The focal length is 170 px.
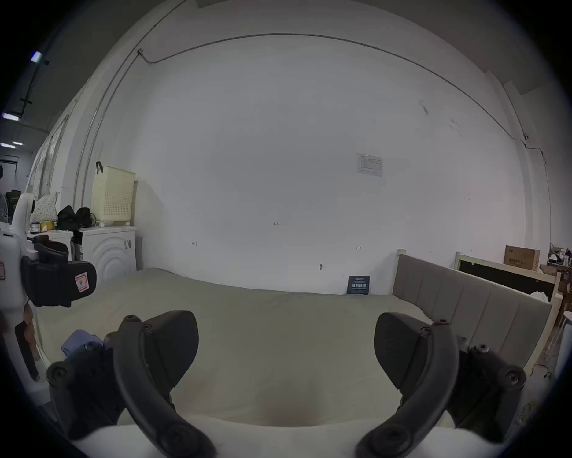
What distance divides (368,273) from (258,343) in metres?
0.97

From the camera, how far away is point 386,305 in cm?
90.1

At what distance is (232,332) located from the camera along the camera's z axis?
61.8 centimetres

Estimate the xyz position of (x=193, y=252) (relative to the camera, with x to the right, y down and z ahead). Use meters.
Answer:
(-0.733, 0.181, 1.238)

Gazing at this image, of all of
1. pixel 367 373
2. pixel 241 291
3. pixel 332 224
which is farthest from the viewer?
pixel 332 224

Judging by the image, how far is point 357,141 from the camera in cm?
117.5

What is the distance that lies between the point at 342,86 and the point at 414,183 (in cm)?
106.4

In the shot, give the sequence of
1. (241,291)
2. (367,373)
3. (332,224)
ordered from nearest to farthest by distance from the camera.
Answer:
(367,373) < (241,291) < (332,224)

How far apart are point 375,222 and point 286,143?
88.7 centimetres

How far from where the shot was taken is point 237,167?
3.959 feet

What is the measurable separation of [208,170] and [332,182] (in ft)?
3.10

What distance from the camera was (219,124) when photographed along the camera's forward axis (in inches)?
47.08

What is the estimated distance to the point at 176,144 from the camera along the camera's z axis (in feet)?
3.98

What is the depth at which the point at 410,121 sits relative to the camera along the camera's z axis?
114.7 centimetres

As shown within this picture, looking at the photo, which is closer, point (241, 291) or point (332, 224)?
point (241, 291)

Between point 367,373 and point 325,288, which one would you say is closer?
point 367,373

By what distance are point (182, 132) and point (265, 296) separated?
1513mm

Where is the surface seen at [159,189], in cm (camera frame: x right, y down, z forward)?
(-110.8, -34.5, 123.8)

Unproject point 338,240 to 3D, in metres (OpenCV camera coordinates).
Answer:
(0.377, 0.080, 1.201)

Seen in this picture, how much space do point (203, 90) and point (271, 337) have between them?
1.99 meters

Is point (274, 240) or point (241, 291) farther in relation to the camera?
point (274, 240)

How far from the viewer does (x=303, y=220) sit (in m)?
1.20

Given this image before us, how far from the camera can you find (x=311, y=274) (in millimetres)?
1211
